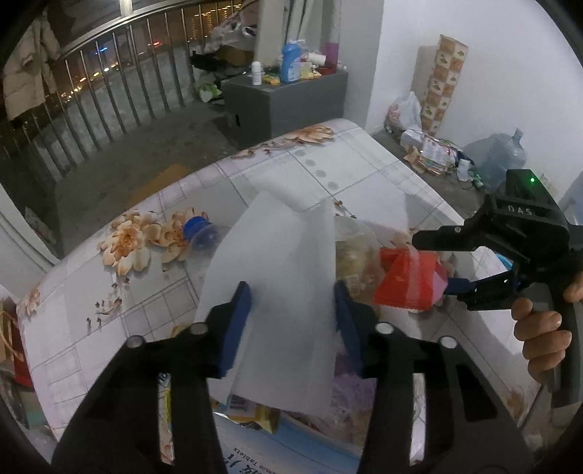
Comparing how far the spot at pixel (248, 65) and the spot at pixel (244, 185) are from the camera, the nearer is the spot at pixel (244, 185).
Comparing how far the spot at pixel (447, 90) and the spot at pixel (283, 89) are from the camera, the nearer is the spot at pixel (283, 89).
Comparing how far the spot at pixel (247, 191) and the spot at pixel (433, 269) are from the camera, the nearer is the spot at pixel (433, 269).
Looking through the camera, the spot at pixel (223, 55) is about 105.9 centimeters away.
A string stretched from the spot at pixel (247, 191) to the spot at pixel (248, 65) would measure 120.2 centimeters.
